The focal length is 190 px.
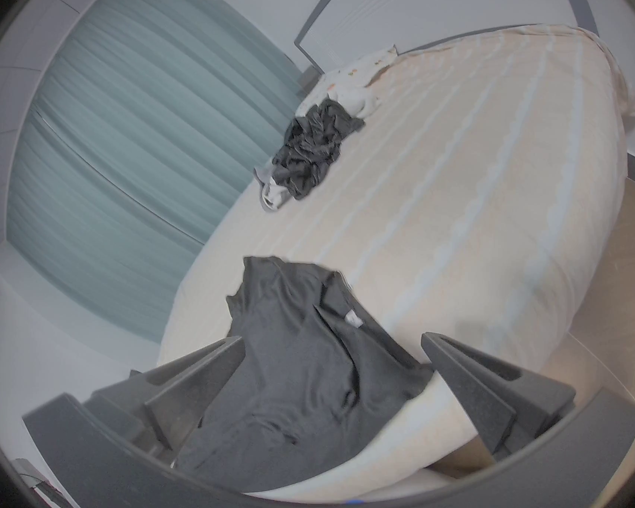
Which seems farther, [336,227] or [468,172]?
[336,227]

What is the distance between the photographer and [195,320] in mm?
624

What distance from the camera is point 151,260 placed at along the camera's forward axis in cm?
147.7

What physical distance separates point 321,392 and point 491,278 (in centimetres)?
18.7

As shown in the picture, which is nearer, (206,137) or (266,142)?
(206,137)

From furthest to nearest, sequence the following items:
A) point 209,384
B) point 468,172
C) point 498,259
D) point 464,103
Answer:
point 464,103 → point 468,172 → point 498,259 → point 209,384

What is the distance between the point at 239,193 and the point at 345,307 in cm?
161.8

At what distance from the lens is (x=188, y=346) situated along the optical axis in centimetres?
55.7

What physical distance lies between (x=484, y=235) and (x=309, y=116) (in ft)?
1.653

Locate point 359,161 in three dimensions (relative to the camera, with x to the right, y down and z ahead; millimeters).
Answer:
(82, -182, 352)

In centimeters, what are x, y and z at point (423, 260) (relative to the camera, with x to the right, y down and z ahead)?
(10.4, 0.7, 17.3)

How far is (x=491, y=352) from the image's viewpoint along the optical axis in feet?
0.329

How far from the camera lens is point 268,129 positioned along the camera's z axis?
4.544ft

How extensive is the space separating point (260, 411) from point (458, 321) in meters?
0.251

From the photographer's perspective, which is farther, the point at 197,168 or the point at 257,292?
the point at 197,168

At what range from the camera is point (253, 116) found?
1.282 metres

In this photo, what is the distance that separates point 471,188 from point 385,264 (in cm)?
12.7

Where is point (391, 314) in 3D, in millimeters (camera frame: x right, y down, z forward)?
(70, 58, 174)

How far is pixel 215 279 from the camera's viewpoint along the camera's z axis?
659mm

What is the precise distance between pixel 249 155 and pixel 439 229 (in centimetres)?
163.0

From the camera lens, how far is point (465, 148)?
0.185 m

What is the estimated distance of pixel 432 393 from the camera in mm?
116

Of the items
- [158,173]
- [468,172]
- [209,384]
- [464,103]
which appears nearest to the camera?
[209,384]
